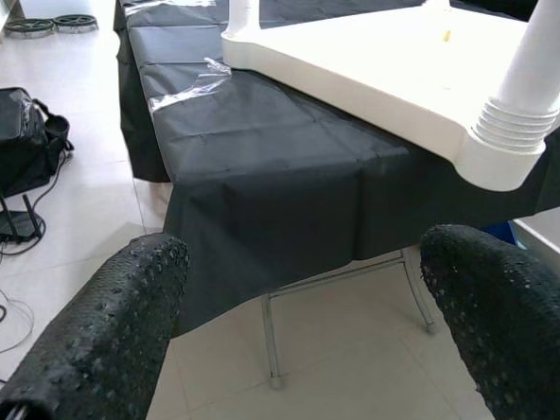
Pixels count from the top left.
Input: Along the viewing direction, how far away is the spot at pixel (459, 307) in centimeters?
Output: roughly 8.4cm
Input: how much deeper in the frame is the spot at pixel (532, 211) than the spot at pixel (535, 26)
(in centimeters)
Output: roughly 16.9cm
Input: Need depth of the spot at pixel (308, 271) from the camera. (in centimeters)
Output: roughly 34.3cm
